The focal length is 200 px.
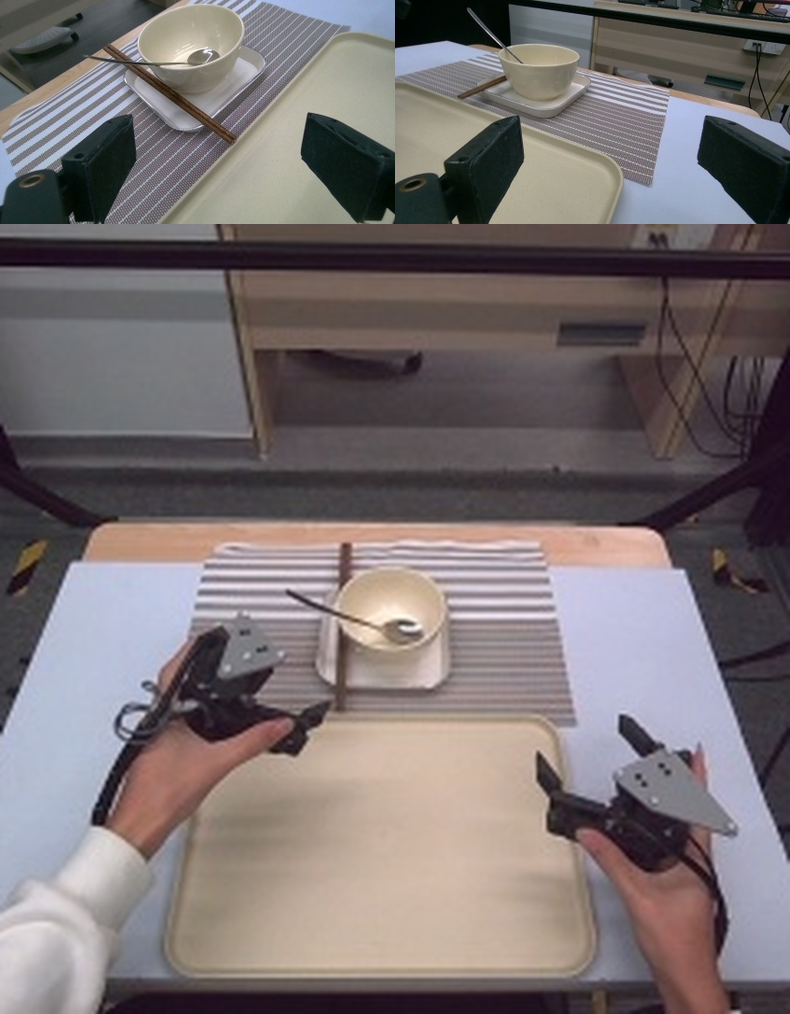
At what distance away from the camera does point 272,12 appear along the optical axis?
13.52 inches

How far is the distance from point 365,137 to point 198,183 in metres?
0.137

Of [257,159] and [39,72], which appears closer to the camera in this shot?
[257,159]

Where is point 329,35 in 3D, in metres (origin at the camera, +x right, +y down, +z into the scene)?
(0.190, -0.111, 0.291)

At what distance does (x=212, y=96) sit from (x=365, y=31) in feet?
0.793

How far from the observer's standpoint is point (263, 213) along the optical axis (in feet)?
0.559

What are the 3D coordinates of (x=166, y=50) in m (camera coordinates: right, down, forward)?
(-0.042, -0.082, 0.266)

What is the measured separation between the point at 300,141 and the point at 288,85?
0.215 feet

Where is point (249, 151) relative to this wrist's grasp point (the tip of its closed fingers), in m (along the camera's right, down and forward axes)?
(0.042, 0.033, 0.091)

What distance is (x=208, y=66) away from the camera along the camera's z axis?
0.633 feet

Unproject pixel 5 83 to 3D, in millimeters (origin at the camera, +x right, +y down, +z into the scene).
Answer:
(-1025, -151, 1067)

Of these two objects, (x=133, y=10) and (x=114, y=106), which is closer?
(x=114, y=106)

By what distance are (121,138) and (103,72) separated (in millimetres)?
277

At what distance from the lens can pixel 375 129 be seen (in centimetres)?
19.9

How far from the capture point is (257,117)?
0.212 meters

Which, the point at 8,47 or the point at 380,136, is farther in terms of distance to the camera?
the point at 8,47

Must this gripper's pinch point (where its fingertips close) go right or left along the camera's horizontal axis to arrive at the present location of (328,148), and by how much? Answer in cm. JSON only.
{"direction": "right", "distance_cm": 4.2}

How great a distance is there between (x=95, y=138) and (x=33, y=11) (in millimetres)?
1323

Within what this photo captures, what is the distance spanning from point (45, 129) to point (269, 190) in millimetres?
284

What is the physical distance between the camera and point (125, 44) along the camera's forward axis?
38.3 cm

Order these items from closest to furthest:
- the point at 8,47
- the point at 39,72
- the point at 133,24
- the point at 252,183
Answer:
the point at 252,183 → the point at 8,47 → the point at 39,72 → the point at 133,24

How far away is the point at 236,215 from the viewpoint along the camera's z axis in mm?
173

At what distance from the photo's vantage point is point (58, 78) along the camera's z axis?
36.4 cm

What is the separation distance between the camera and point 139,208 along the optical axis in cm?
19.0

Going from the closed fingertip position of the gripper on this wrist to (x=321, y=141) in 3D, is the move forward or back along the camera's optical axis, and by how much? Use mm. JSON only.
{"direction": "back", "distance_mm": 30}

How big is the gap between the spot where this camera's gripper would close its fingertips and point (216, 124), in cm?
9.7

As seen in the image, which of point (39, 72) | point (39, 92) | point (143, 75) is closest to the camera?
point (143, 75)
